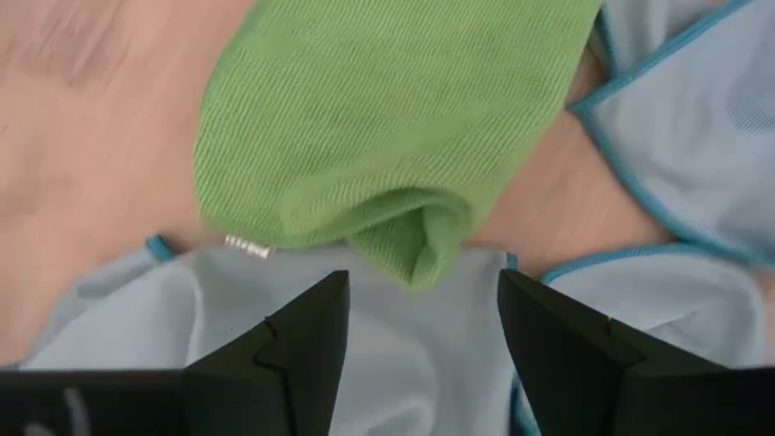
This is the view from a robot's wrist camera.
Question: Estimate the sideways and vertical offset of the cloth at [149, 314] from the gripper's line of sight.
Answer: left by 4.2 inches, down by 1.3 inches

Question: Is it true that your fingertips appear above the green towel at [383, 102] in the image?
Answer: no

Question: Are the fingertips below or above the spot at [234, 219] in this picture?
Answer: below

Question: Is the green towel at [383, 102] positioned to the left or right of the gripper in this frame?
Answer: left

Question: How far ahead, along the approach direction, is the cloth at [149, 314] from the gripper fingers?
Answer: 1.4 inches

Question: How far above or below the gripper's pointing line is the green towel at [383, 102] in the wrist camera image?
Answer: up by 1.8 inches

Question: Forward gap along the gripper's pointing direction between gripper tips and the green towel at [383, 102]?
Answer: 3.3 inches

